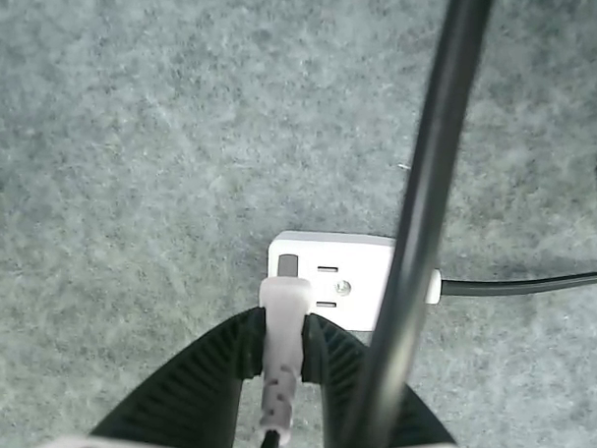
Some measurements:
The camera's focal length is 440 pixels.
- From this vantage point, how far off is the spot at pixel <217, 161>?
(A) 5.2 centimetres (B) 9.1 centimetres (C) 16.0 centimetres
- (C) 16.0 centimetres
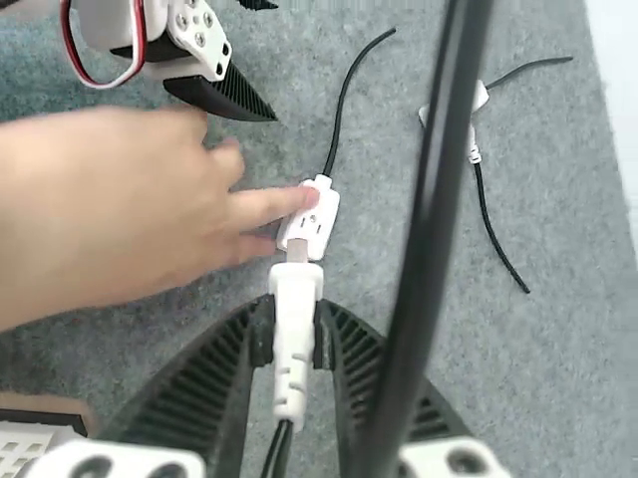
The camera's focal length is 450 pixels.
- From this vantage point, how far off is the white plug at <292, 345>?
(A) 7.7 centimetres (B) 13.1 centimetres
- (B) 13.1 centimetres
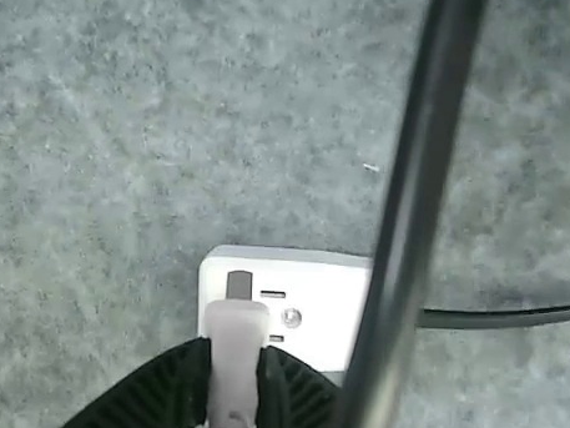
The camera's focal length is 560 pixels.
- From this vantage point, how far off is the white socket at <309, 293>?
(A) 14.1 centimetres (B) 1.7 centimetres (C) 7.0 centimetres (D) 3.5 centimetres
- (A) 14.1 centimetres
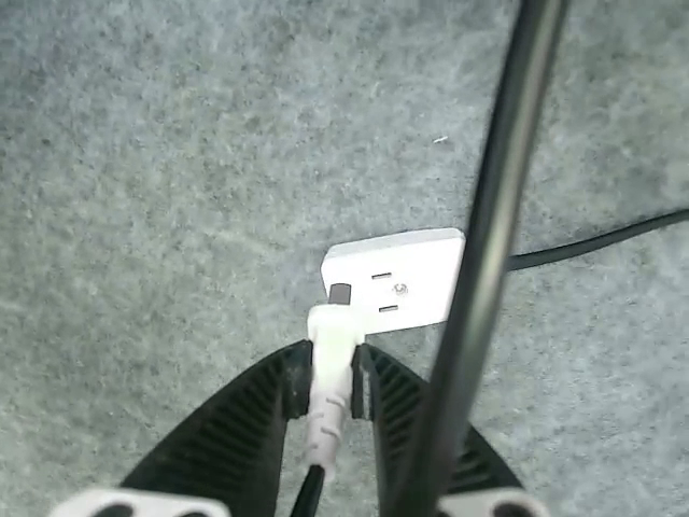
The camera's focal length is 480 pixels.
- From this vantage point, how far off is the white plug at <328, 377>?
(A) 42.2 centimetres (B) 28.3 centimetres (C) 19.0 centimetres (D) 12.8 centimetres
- (D) 12.8 centimetres
